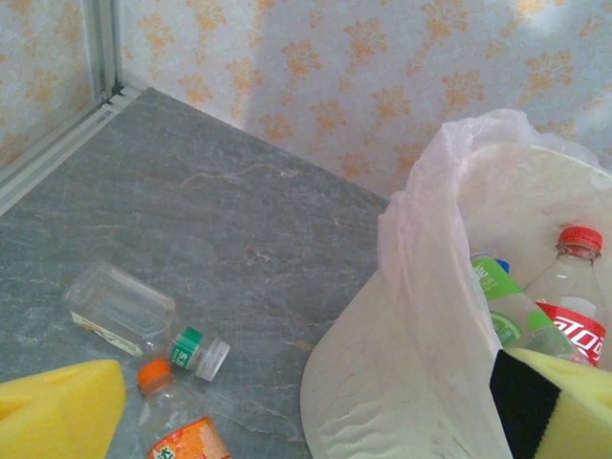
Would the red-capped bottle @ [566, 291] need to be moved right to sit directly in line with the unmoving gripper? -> no
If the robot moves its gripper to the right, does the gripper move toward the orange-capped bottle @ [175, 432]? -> no
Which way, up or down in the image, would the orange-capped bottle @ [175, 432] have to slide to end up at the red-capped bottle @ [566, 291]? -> up
